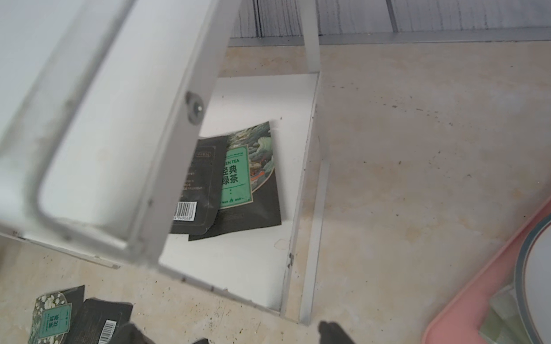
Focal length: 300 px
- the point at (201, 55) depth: 3.0 inches
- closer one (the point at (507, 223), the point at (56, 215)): The point at (56, 215)
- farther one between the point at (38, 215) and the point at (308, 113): The point at (308, 113)
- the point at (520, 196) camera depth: 14.2 inches
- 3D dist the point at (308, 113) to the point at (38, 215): 8.8 inches
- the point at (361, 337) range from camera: 13.2 inches
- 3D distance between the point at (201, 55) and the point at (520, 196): 15.7 inches
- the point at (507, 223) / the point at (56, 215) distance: 16.2 inches
